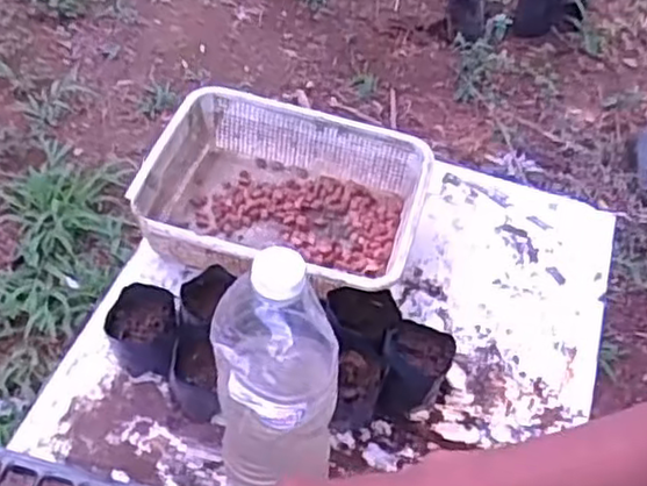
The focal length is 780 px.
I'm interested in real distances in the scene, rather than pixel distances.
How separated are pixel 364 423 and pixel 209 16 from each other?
1.944m

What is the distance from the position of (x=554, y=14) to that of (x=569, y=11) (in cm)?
5.2

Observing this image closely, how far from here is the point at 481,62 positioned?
7.108ft

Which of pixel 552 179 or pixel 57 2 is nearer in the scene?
pixel 552 179

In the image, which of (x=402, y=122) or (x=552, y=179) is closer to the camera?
(x=552, y=179)

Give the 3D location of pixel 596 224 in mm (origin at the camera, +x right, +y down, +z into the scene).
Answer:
(329, -22, 937)

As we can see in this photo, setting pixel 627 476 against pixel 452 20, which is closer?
pixel 627 476

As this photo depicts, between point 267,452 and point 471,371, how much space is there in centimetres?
28.9

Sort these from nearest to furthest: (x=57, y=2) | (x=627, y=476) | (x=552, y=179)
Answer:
(x=627, y=476)
(x=552, y=179)
(x=57, y=2)

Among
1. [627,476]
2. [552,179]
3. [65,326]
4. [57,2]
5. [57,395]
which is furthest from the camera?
[57,2]

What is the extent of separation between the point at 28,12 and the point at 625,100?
1.717m

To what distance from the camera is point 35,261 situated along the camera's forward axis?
1705mm

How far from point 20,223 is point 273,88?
0.820 meters

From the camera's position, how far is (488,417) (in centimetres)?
76.3

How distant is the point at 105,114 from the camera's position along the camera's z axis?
2092mm

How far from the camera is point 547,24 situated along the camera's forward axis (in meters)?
2.229

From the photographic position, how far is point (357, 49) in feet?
7.444

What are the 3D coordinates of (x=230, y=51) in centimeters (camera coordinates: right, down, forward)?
(-27.3, -56.3, 231.4)

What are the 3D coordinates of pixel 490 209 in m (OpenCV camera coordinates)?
(0.201, -0.040, 0.938)

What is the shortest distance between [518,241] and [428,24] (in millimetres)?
1511

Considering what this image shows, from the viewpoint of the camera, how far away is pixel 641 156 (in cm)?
195.0

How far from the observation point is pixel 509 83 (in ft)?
7.106

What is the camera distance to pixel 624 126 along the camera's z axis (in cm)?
208.8
